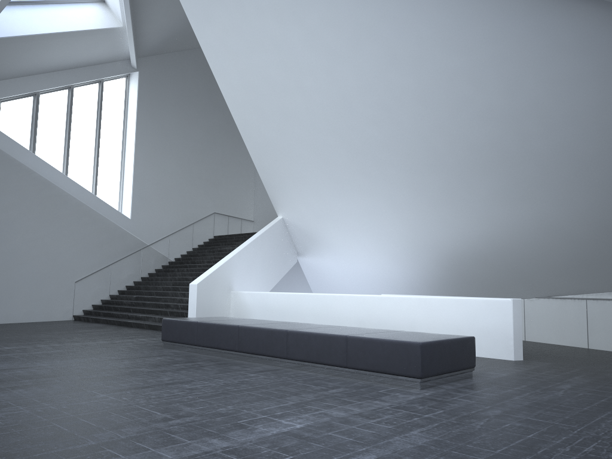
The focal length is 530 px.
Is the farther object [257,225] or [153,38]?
[257,225]

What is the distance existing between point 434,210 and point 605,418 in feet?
27.2

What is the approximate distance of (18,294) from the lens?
52.7 ft

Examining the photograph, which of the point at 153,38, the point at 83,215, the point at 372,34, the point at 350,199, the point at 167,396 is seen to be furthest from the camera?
the point at 153,38

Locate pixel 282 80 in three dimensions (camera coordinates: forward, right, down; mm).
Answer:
(12995, -579, -3641)

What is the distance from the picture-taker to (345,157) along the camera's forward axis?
1374cm

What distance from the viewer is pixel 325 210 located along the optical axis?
16.5 meters

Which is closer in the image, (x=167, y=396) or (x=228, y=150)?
(x=167, y=396)

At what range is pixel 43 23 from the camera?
1530cm

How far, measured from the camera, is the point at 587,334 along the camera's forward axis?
11.8m

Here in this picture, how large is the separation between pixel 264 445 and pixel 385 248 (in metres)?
12.3

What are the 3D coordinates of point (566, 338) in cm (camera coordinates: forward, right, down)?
(1234, 607, 254)

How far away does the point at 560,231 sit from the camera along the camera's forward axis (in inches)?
433

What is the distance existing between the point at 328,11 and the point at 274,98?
3692 mm

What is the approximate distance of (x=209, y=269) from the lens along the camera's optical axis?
558 inches

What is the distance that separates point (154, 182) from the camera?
21420mm

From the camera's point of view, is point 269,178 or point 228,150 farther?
point 228,150

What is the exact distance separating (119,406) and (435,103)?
26.4 ft

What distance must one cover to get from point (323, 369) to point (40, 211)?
13.0 m

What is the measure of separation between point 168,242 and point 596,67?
17.6 meters

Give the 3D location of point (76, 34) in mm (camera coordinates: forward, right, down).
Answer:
(16277, -7039, -5993)

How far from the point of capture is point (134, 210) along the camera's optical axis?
2042 cm

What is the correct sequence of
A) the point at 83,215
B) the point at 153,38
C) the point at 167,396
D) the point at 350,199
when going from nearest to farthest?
the point at 167,396, the point at 350,199, the point at 83,215, the point at 153,38
